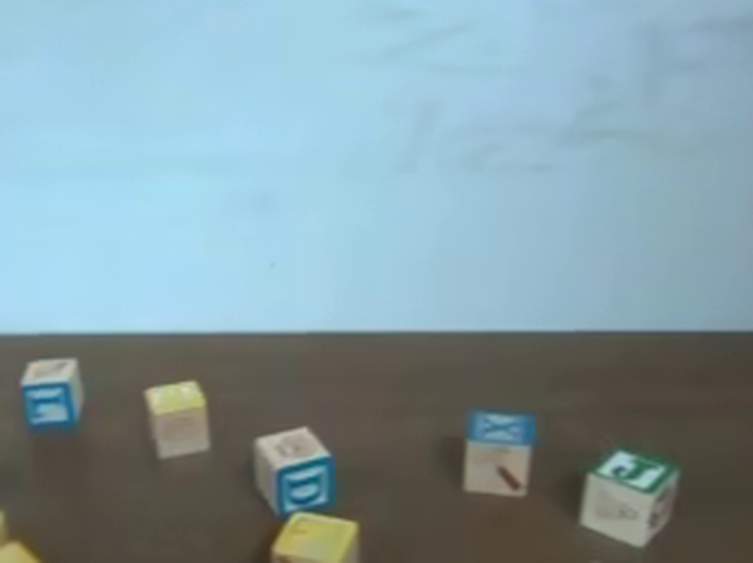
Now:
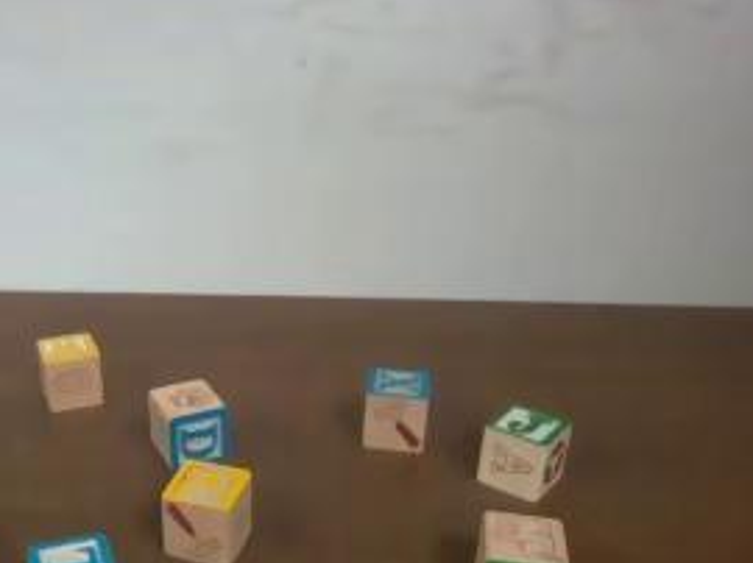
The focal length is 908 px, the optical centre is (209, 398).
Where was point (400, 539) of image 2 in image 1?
out of view
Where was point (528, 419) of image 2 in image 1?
[633, 464]
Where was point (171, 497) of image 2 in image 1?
[281, 550]
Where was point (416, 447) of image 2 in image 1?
[519, 490]
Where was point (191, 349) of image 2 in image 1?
[294, 390]
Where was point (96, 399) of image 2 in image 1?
[203, 445]
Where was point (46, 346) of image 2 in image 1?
[154, 396]
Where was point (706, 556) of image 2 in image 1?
out of view
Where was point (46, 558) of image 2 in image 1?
out of view
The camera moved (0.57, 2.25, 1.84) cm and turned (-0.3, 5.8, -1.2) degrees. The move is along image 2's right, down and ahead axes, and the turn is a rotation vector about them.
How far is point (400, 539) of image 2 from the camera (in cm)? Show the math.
In image 1: out of view, so can't triangulate
Depth by eye ≈ 39.2 cm
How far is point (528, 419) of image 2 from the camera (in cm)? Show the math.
In image 1: (633, 464)
Lens distortion: small
With the camera's turn undone = (633, 464) rotated by (0.3, -5.8, 1.2) degrees = (524, 464)
Shift in y = 464 − 419 = 45 px
Pixels from centre = 464 − 398 = 66 px
Depth = (focal length × move down − pixels from centre × move ahead) ÷ shift = (908 × 2.25 − 66 × 1.84) ÷ 45 = (2043 − 121.44) ÷ 45 = 1921.56 ÷ 45 = 42.7 cm
